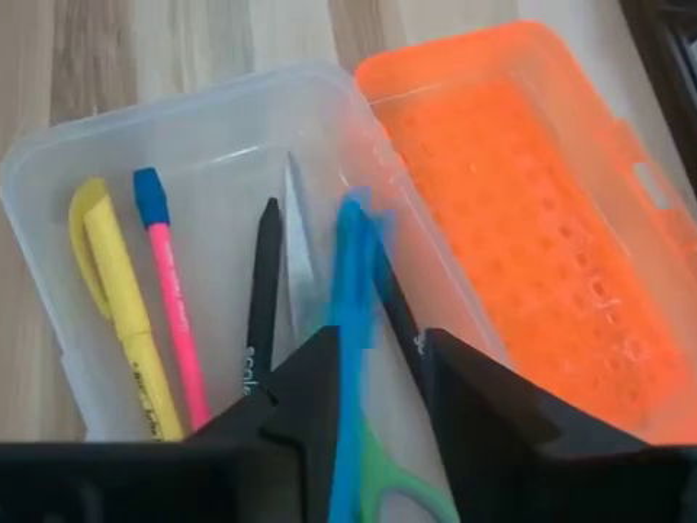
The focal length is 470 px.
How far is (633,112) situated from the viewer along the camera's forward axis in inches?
12.08

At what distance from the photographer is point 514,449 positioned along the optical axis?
63 millimetres

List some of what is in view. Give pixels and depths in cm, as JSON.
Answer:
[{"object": "supply box", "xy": [45, 183], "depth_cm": 15.7}, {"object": "scissors", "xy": [404, 481], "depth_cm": 17.2}, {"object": "yellow highlighter", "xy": [121, 314], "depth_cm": 16.5}, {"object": "orange lid", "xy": [555, 249], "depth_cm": 24.4}]

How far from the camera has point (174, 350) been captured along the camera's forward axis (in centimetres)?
17.1

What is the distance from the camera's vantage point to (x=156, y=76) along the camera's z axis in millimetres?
211

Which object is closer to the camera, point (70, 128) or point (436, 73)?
point (70, 128)

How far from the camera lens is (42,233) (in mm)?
169

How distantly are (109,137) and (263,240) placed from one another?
6.6cm

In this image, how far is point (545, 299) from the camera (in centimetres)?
23.2

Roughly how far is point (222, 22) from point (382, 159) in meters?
0.111

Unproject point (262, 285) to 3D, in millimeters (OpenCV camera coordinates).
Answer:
(-34, 9, 183)

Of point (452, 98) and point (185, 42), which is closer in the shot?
point (185, 42)

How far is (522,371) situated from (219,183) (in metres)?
0.156

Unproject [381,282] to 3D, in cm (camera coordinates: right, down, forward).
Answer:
(1.3, 0.9, 19.8)

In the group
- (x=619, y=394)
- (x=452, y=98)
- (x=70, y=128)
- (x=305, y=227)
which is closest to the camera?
(x=70, y=128)

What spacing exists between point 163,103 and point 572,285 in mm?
206

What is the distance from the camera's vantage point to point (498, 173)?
0.249 meters

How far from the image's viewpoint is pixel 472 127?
25.2cm
